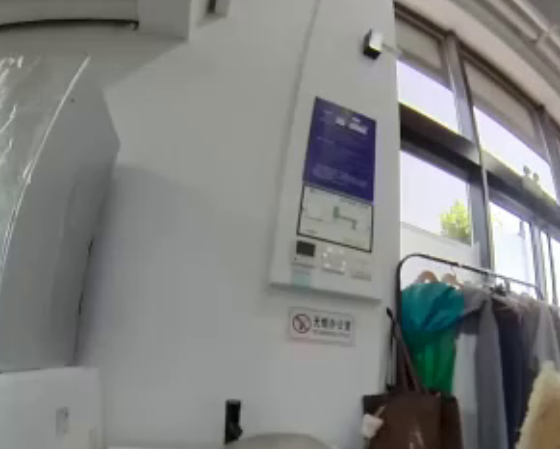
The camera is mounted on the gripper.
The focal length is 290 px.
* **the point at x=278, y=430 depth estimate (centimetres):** 76.1
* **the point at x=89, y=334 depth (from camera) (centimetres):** 76.5
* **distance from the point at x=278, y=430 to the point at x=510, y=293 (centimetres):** 105.6
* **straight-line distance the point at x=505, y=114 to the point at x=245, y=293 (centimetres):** 351.5
